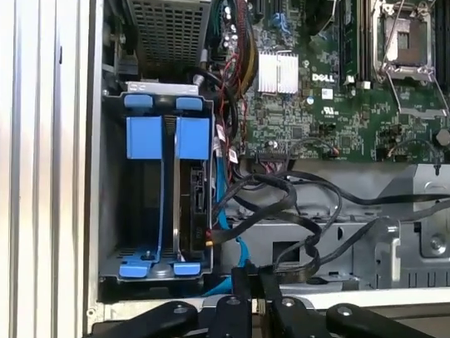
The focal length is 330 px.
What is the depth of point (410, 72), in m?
0.382
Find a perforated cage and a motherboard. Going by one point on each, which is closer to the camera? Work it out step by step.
Perforated cage: at (171, 27), depth ≈ 23.6 cm
Motherboard: at (345, 106), depth ≈ 37.7 cm
Depths: 23.6 < 37.7
Closer: perforated cage
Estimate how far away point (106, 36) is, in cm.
20.3
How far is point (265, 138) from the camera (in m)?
0.360
